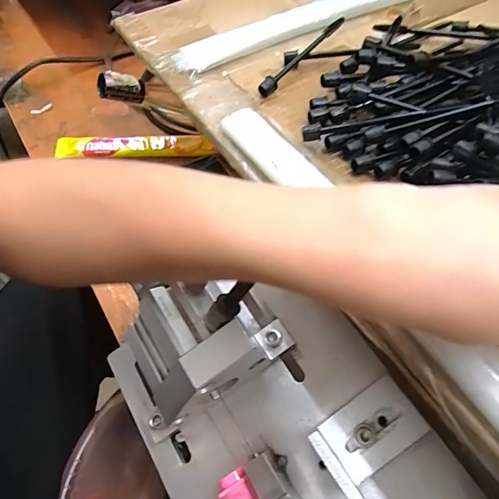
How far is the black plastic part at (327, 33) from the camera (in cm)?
30.3
